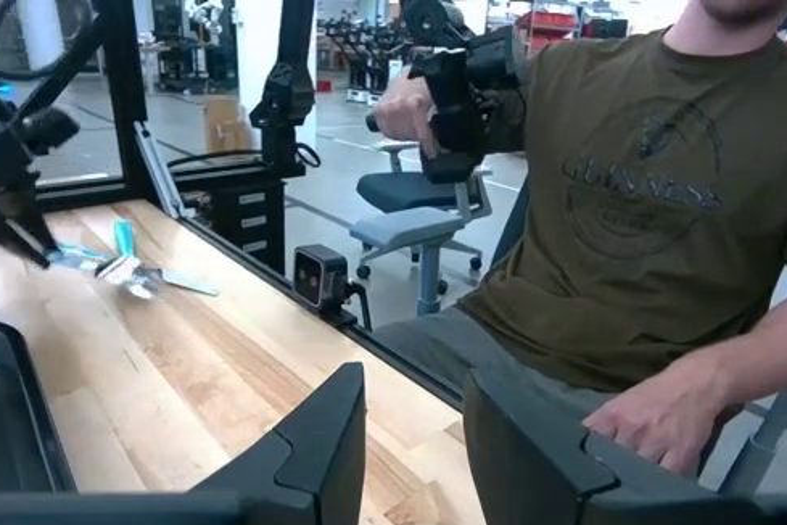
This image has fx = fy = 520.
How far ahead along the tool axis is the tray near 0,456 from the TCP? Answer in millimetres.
155 mm forward.

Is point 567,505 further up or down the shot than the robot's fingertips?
In the shot, point 567,505 appears further down.

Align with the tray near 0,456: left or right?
Left, no doubt.

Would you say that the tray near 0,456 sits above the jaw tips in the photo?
No.

